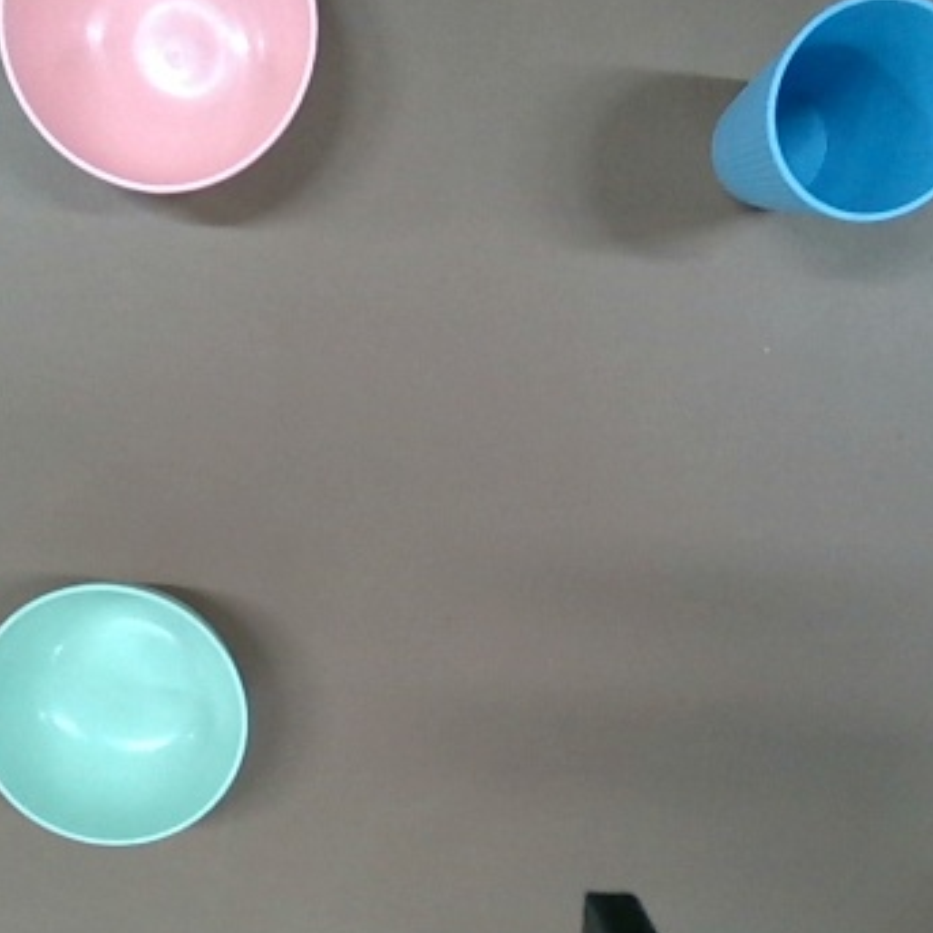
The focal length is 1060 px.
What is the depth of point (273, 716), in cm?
56.8
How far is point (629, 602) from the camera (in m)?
0.551
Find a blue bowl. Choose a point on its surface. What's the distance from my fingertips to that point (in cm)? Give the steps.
Where the fingertips would meet: pixel (283, 915), depth ≈ 16.4 cm
Blue bowl: pixel (107, 692), depth ≈ 56.0 cm
Ahead = object depth - fingertip depth = 56.0 - 16.4 = 39.6 cm
Right of the fingertips ≈ -11.9 cm
Down from the fingertips ≈ 2.6 cm
Total distance = sqrt(ahead^2 + right^2 + down^2) = sqrt(39.6^2 + (-11.9)^2 + 2.6^2) = 41.4 cm
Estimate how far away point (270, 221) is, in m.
0.509
